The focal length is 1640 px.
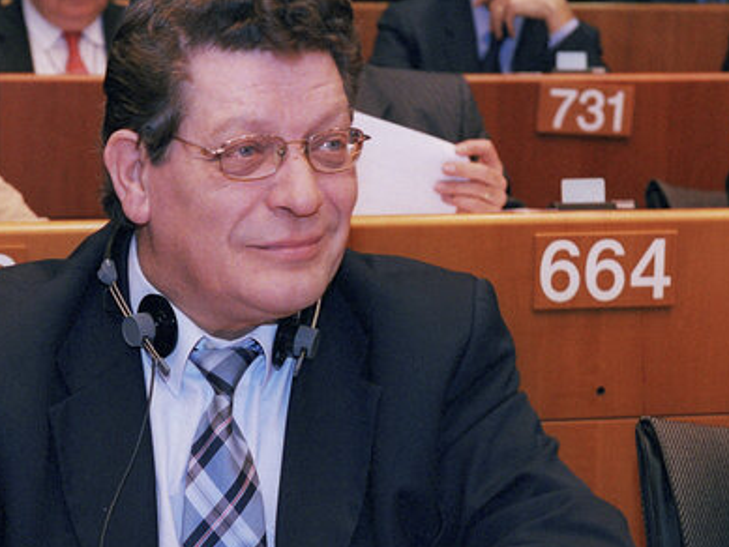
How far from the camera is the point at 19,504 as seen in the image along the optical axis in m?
1.45

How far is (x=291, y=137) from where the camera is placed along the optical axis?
4.87ft

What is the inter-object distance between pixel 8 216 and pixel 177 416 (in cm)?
149

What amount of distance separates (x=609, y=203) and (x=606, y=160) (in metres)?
1.67

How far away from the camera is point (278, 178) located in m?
1.48

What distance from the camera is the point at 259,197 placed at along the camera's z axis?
1.49 m

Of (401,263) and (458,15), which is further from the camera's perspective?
(458,15)

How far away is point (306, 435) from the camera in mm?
1535

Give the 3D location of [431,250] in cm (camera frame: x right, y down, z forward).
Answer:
(9, -3, 218)

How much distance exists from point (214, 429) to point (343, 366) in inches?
5.6

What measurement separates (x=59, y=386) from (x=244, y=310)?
0.19 meters

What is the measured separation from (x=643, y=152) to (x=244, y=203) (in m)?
2.74

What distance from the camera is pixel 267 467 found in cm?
155

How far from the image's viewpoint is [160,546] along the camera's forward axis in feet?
4.90

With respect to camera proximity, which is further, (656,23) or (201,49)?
(656,23)

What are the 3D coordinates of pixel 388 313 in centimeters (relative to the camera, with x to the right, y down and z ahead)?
(2, 4, 161)

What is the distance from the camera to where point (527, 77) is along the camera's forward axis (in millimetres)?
4041

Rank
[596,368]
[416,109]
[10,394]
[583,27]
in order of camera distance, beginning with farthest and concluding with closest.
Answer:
[583,27]
[416,109]
[596,368]
[10,394]

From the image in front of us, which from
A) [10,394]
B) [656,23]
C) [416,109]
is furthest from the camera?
[656,23]

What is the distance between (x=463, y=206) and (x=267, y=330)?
3.61ft

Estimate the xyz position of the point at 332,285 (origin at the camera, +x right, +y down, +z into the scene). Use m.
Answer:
(-0.03, 0.01, 1.64)

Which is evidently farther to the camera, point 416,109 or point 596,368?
point 416,109

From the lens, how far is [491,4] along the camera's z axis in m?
4.77
